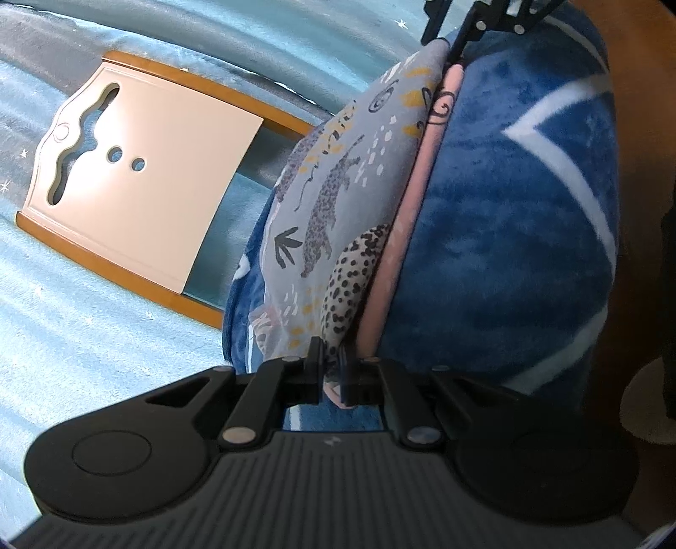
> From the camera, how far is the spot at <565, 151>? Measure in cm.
11.2 centimetres
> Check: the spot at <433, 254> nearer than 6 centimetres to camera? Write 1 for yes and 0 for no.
0
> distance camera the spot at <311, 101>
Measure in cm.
51.9 centimetres
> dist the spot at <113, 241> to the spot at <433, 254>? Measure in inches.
15.5 inches
